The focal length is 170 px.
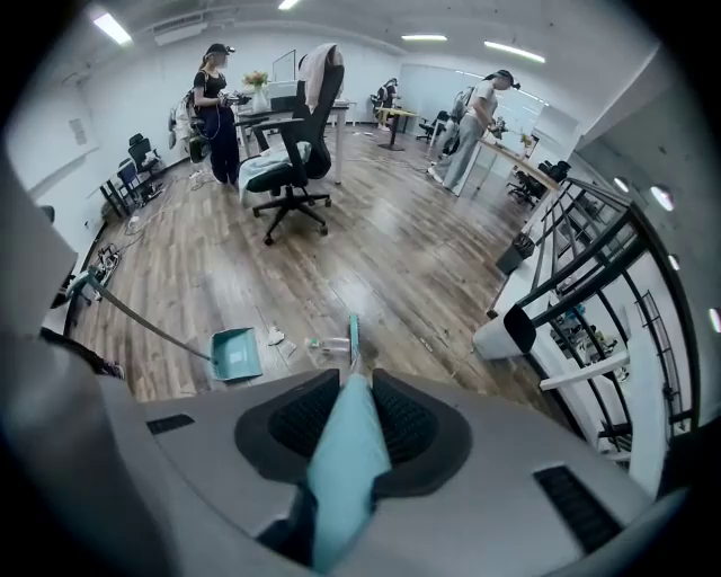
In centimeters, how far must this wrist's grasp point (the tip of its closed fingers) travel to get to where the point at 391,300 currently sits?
85.3

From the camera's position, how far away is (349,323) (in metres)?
0.83

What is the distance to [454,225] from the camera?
144.3 centimetres

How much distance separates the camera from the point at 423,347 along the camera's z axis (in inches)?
31.80

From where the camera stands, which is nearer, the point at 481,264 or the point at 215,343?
the point at 215,343

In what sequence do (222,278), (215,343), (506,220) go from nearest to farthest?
(215,343) < (222,278) < (506,220)

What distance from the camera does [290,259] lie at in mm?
1023

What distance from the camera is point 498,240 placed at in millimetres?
1442

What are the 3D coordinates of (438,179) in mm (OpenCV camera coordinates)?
(1081, -1429, 1955)

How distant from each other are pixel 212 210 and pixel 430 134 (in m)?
5.38

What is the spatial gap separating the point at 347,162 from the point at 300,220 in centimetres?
143.3

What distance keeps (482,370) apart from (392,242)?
3.262 ft

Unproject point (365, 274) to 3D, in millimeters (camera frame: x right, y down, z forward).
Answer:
(41, -66, 1017)

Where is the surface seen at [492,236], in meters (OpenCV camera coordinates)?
(1.402, -0.516, 1.469)

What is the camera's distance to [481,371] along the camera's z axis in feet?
2.47

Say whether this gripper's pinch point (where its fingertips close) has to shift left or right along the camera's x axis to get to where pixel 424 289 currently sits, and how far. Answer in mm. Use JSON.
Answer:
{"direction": "right", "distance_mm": 409}

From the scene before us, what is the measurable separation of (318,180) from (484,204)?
2185mm

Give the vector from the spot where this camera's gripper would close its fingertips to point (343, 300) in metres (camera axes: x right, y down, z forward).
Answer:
(-0.078, 0.028, 0.802)

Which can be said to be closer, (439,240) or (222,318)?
(222,318)

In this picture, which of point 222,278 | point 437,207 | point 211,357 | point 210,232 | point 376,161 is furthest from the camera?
point 376,161

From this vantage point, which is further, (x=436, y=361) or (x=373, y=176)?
(x=373, y=176)

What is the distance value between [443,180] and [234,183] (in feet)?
8.62

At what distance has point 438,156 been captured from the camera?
9.577 feet

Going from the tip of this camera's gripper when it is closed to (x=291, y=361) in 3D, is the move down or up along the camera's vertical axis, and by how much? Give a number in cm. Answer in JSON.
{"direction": "down", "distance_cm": 29.6}

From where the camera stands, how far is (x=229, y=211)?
1.27 m

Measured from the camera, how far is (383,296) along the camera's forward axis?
944 mm

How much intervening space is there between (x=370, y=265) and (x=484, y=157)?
15.979 ft
